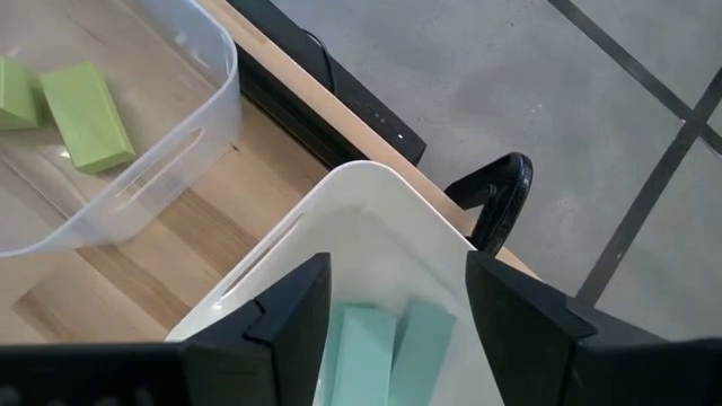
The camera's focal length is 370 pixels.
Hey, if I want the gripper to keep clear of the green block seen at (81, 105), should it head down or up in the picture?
Down
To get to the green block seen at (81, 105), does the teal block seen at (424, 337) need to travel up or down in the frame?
Up
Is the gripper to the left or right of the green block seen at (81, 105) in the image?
Right
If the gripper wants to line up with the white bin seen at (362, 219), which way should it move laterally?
Left
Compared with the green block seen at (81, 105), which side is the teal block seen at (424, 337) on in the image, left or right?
Right
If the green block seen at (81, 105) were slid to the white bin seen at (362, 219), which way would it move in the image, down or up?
Down
